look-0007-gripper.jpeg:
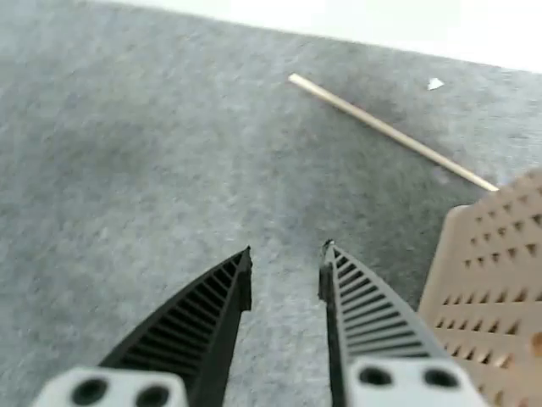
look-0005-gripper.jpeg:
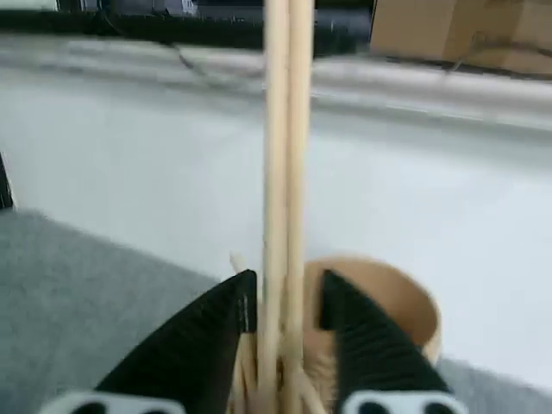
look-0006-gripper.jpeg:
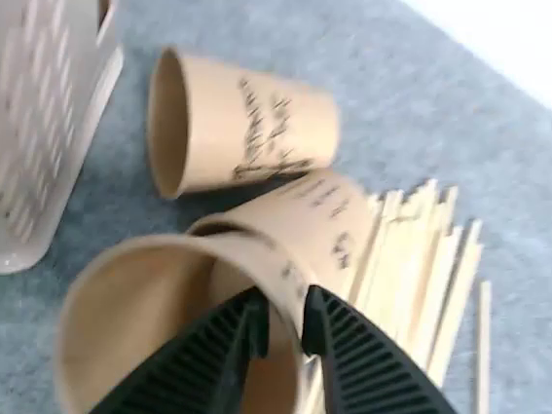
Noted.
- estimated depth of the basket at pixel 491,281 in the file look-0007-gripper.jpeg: 20.8 centimetres
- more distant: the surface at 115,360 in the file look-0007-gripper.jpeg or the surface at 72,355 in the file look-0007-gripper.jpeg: the surface at 72,355 in the file look-0007-gripper.jpeg
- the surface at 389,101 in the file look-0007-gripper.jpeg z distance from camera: 32.8 centimetres
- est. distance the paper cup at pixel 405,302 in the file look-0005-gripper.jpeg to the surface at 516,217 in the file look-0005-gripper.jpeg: 16.2 centimetres
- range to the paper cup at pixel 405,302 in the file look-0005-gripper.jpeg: 20.3 centimetres
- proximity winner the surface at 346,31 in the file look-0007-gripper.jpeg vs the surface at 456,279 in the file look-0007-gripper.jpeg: the surface at 456,279 in the file look-0007-gripper.jpeg
